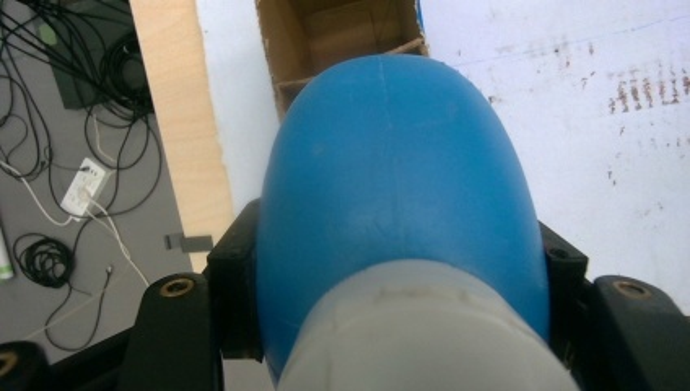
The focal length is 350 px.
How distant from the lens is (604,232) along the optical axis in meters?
0.368

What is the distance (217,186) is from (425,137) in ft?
1.304

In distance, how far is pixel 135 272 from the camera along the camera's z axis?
1.160m

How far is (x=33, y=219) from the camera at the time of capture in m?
1.177

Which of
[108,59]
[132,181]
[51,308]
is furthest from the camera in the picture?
[51,308]

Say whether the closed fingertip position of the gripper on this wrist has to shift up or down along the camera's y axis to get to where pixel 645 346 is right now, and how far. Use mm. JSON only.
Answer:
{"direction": "down", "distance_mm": 17}

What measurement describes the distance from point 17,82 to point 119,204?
1.610 ft

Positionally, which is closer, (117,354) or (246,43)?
(117,354)

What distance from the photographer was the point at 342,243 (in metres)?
0.069

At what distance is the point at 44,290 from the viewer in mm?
1220

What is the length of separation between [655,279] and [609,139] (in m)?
0.157

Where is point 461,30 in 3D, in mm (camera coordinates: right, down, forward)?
(120, -168, 357)

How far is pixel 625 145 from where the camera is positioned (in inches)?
13.84

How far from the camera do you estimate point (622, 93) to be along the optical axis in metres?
0.345

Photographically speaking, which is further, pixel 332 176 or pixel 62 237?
pixel 62 237

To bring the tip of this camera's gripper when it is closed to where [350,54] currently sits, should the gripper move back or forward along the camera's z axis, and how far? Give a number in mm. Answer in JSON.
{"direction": "forward", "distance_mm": 255}

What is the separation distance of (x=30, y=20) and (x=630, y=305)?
1451 mm

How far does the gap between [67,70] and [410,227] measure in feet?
4.268

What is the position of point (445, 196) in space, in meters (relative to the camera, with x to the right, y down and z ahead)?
(0.020, 0.000, 0.070)

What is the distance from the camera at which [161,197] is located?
3.617ft

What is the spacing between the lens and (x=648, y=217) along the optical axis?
359 millimetres

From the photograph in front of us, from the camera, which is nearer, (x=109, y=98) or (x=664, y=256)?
(x=664, y=256)

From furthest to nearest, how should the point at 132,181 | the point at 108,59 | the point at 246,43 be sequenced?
the point at 132,181 > the point at 108,59 > the point at 246,43

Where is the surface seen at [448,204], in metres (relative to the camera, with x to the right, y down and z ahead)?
(0.021, 0.002, 0.070)

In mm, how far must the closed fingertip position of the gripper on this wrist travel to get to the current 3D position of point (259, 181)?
316

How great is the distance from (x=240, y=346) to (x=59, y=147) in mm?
1368

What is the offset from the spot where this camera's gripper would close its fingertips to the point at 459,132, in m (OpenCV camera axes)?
(0.015, -0.020, -0.036)
